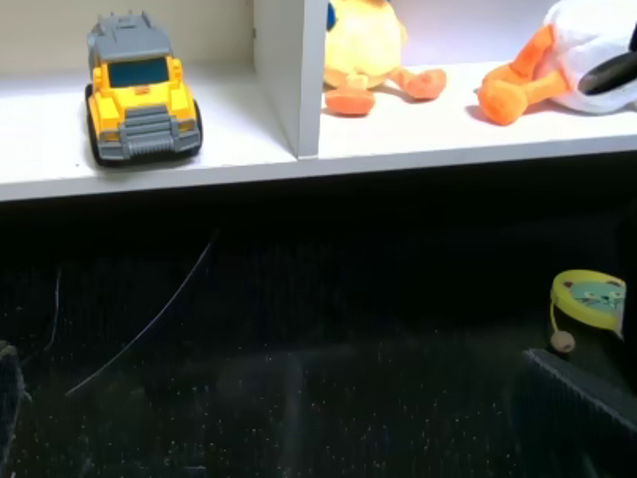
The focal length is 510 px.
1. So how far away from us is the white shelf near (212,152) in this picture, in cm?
29.0 cm.
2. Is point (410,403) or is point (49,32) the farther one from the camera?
Point (49,32).
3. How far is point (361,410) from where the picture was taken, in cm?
27.3 cm.
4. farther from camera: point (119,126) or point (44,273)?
Point (44,273).
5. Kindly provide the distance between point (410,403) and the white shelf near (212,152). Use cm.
17.4 cm.
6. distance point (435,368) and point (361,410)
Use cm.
5.3 cm.
